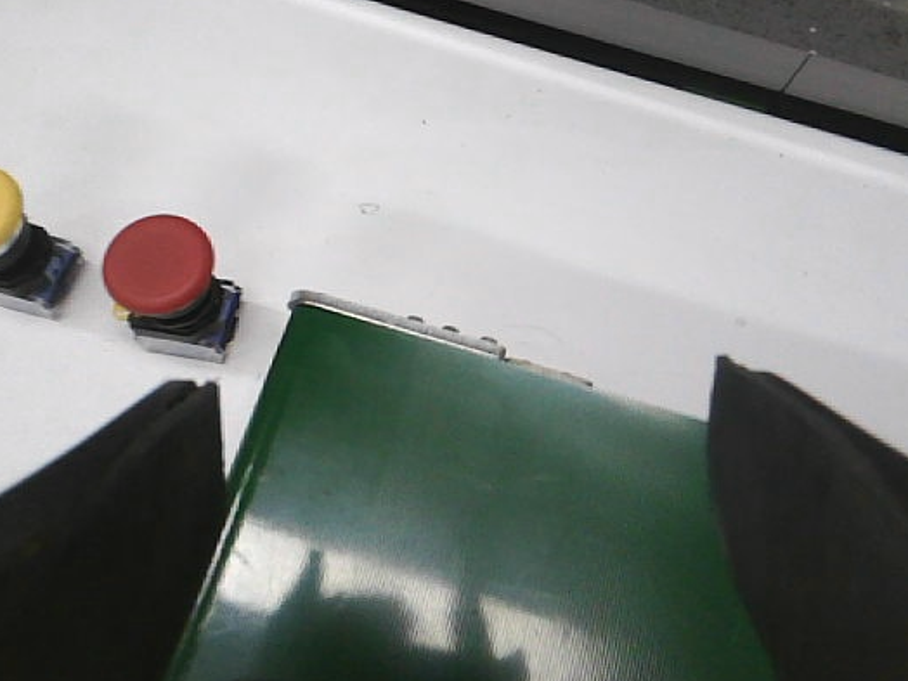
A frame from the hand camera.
To slide the red button at pixel <158, 262> to the nearest side edge of the photo, which way should it move, left or right? Format: JSON
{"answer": "left"}

If we cropped this photo down to only its left half, would the red button at pixel <158, 262> still be in it? Format: JSON
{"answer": "yes"}

